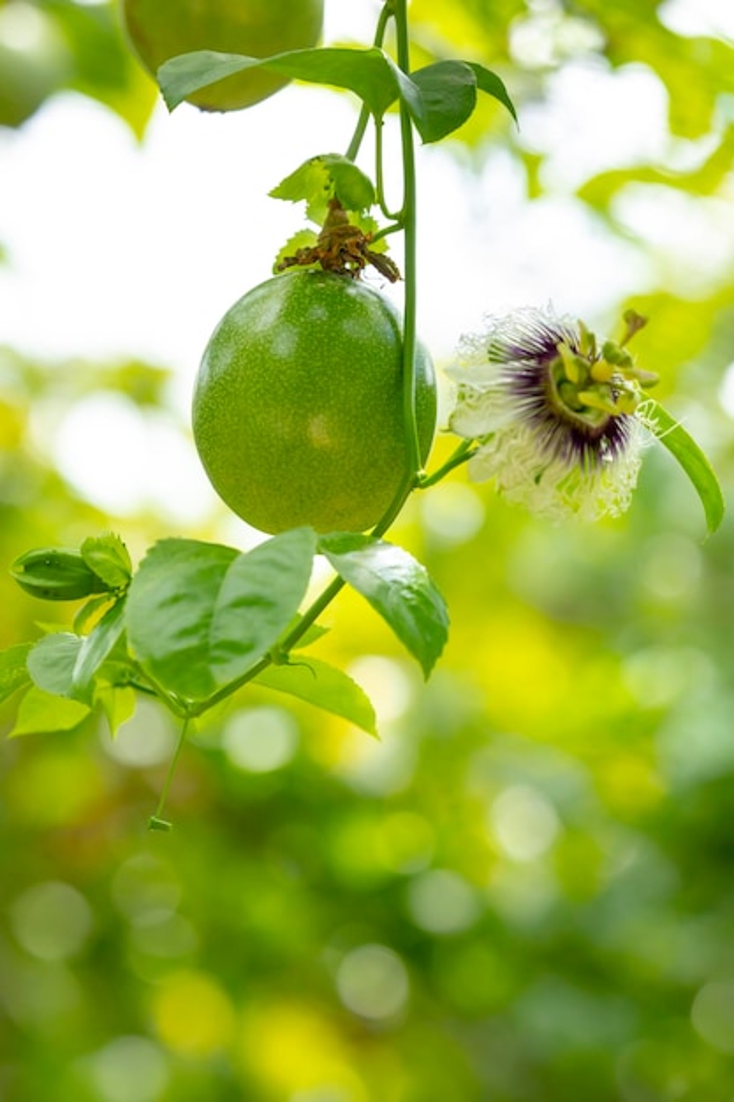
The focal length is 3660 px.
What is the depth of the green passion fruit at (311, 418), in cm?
86.6
